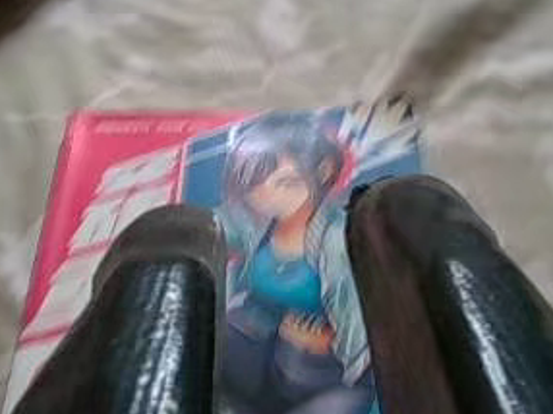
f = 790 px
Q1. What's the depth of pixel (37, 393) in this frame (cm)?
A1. ~6.8 cm

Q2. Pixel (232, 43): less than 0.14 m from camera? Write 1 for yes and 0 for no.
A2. 0

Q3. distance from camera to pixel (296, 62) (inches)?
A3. ~12.4 in

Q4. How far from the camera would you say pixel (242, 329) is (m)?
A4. ~0.226 m

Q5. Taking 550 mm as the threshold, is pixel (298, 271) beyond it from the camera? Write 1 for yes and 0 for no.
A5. 0

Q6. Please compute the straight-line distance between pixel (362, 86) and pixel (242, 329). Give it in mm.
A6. ~124 mm

